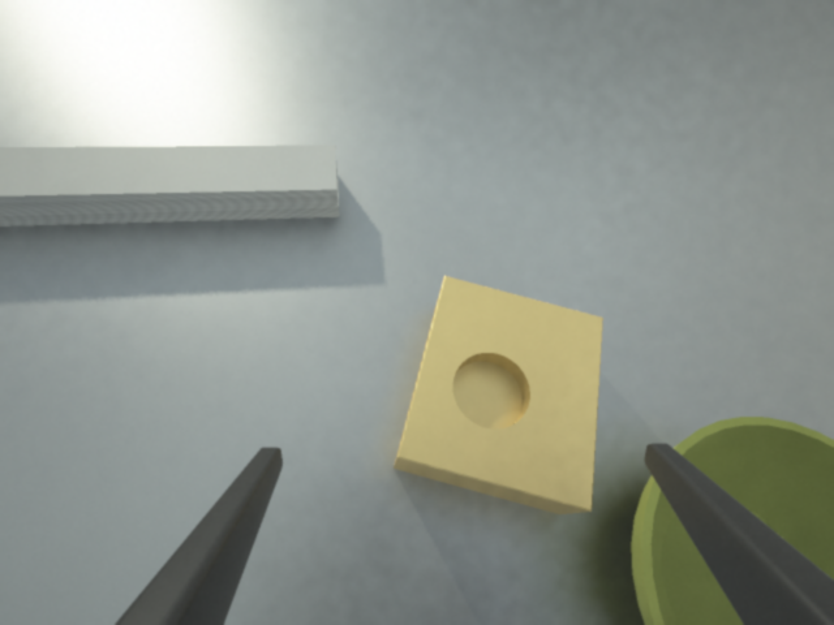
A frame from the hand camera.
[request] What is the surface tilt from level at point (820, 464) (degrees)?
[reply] 68 degrees.
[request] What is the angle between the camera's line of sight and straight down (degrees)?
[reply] 27 degrees.
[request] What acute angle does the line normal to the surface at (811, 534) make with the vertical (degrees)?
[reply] 40 degrees.
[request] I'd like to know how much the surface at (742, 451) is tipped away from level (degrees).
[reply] 57 degrees.
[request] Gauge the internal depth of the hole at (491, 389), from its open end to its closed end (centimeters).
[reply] 1.0 centimetres.
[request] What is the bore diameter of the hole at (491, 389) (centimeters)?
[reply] 2.9 centimetres.
